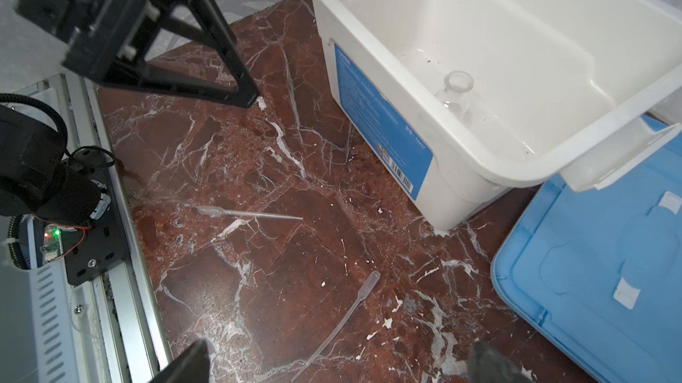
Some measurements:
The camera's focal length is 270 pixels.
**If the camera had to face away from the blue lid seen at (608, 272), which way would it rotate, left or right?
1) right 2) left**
2

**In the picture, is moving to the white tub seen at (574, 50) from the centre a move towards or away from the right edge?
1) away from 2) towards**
2

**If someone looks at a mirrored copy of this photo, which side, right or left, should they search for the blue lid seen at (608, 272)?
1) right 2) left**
2

